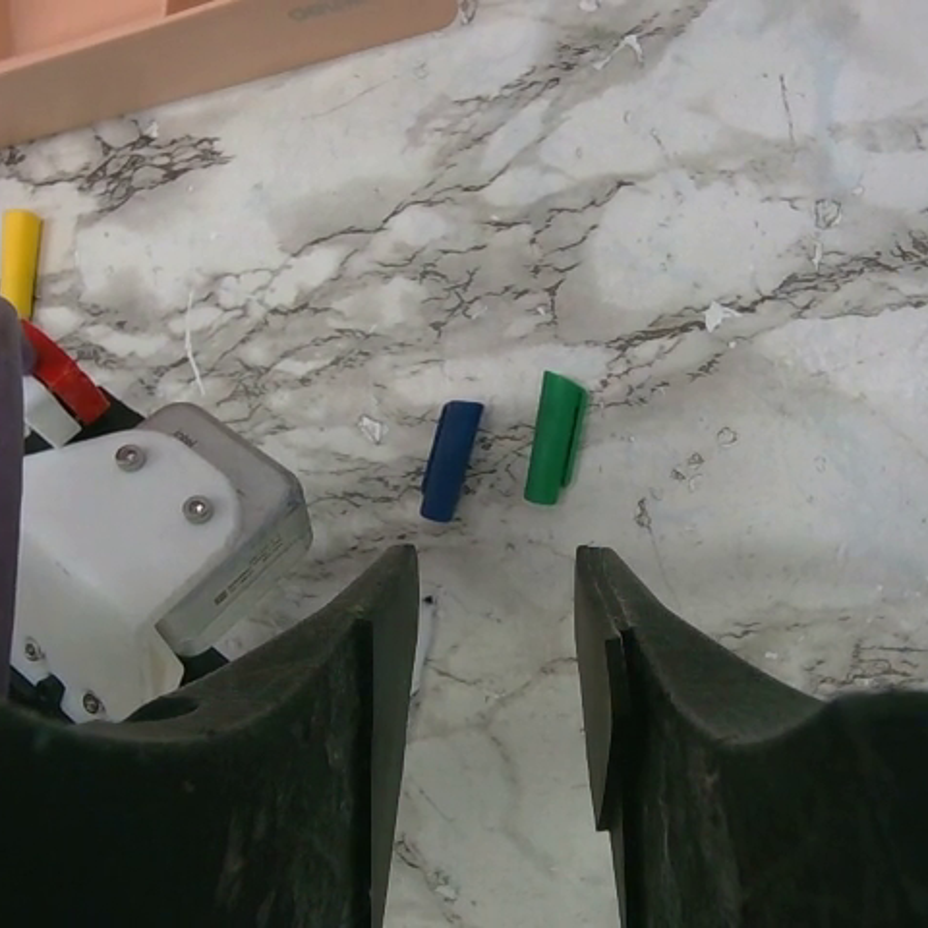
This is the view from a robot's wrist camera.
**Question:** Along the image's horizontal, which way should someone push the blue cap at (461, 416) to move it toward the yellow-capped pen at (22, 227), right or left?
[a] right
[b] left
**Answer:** [b] left

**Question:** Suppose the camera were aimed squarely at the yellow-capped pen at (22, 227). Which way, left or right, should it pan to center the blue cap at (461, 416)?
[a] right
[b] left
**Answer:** [a] right

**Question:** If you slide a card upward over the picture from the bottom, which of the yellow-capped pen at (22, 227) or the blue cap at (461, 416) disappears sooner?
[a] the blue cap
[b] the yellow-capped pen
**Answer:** [a] the blue cap

